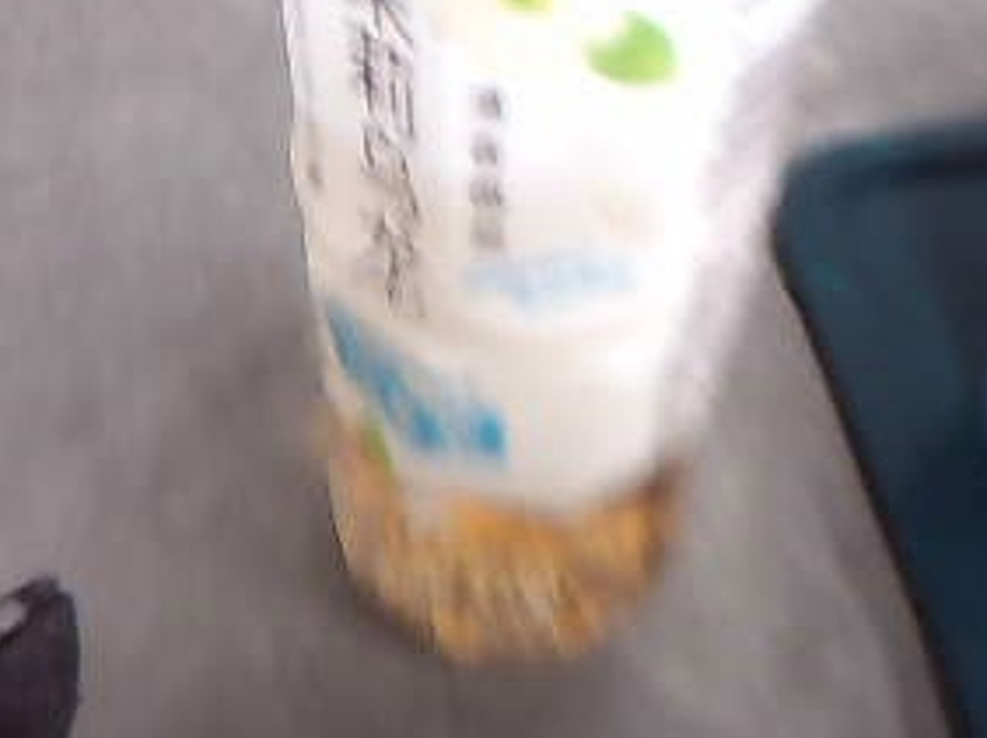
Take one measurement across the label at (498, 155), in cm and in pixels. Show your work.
Physical span ≈ 5.6 cm
Endpoints: (297, 148), (776, 165)
Span in the image = √((776 − 297)² + (165 − 148)²) = 479 px
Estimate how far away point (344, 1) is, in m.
0.16
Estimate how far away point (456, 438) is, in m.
0.22
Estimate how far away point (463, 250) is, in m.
0.18
